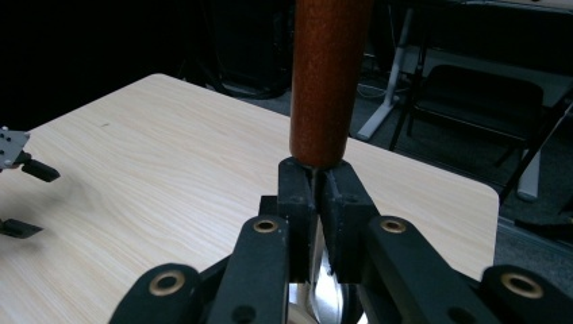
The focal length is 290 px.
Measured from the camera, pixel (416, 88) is 110.8 centimetres away.
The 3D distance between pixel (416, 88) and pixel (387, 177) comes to 77.9 centimetres.
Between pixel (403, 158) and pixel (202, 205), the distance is 34.1 centimetres.
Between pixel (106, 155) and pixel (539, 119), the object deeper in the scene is pixel (539, 119).
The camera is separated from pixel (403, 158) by 50.5 centimetres.
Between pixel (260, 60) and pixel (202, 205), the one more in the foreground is pixel (202, 205).
